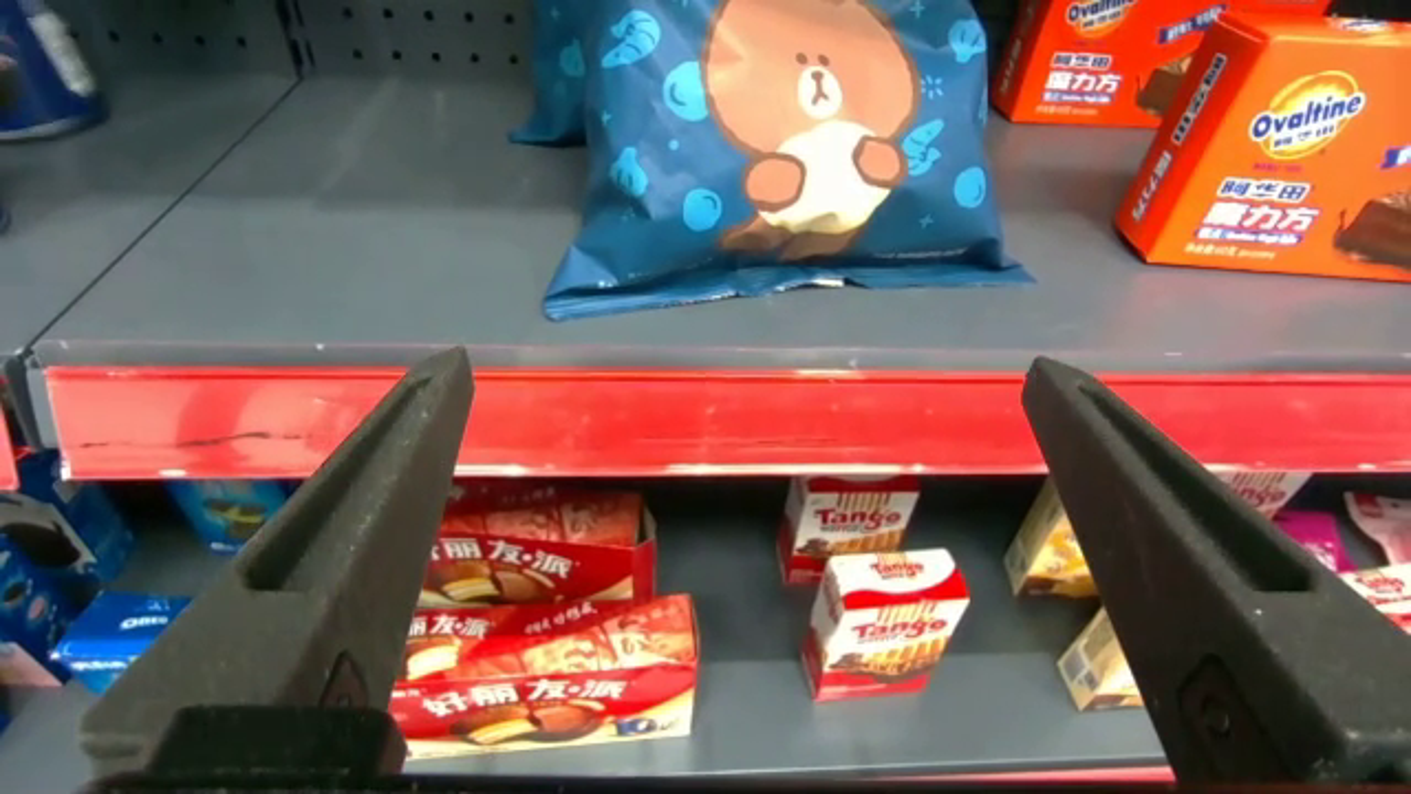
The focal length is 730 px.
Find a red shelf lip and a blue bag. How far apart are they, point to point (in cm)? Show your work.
Red shelf lip: pixel (155, 422), depth ≈ 25.8 cm
Blue bag: pixel (785, 113), depth ≈ 28.3 cm
Difference in the image plane ≈ 25.8 cm
Depth difference = 28.3 − 25.8 = 2.5 cm
Straight-line distance = √(difference in the image plane² + depth difference²) = √(25.8² + 2.5²) = 25.9 cm
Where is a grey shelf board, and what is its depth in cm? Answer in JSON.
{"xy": [91, 184], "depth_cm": 34.9}
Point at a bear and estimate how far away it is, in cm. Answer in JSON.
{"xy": [805, 62], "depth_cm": 28.5}
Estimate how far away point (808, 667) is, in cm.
59.4
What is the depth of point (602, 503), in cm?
59.3
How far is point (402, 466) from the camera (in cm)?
9.5
